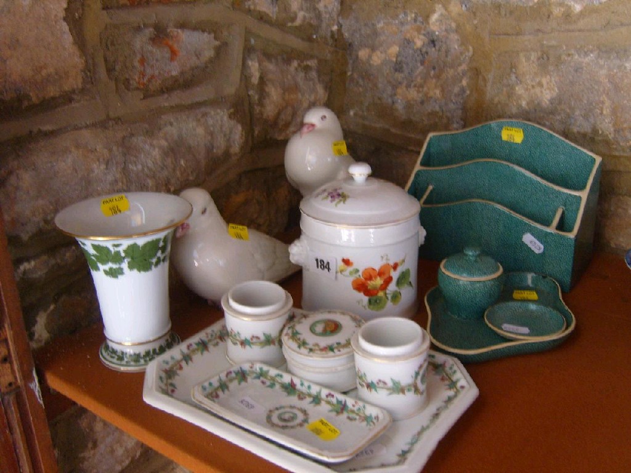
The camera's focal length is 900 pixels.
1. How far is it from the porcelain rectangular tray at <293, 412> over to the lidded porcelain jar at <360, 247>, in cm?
19.9 centimeters
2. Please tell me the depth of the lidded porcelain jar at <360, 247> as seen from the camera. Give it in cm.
97.4 centimeters
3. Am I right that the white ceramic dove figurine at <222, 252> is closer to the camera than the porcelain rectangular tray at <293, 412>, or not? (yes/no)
no
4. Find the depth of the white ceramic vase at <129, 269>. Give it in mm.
917 millimeters
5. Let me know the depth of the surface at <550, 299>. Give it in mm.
1057 millimeters
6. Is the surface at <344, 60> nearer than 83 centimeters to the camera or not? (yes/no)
no
